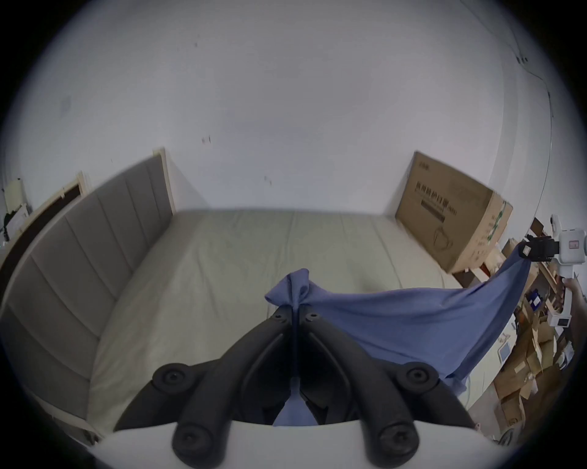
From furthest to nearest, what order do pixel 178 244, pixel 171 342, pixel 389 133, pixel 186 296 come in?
pixel 389 133
pixel 178 244
pixel 186 296
pixel 171 342

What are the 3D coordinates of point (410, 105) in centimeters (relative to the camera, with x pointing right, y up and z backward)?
(69.7, 77.8, -68.8)

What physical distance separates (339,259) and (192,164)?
890 millimetres

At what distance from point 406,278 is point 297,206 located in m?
0.703

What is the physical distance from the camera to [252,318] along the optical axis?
454 mm

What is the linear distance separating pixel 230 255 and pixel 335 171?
27.96 inches

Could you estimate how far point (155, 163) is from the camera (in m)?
0.641

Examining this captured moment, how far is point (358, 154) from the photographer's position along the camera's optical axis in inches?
34.50

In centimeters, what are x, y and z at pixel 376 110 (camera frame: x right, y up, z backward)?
(45.3, 68.5, -72.3)

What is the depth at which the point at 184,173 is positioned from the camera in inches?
31.83

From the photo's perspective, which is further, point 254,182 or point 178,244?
point 254,182

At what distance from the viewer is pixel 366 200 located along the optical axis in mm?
1056

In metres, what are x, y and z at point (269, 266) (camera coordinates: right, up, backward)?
(-0.088, -0.114, -0.630)

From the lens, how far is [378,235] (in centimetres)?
89.0

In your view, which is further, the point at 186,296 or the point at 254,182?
the point at 254,182

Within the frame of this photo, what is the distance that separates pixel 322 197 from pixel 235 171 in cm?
51.7

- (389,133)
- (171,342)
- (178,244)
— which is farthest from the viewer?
(389,133)

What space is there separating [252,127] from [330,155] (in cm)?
43.9

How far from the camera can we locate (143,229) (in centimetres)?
58.4

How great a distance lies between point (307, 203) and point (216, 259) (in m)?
0.618

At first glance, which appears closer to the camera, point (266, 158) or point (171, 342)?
point (171, 342)

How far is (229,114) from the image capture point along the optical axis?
0.680 metres

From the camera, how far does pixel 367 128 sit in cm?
78.4
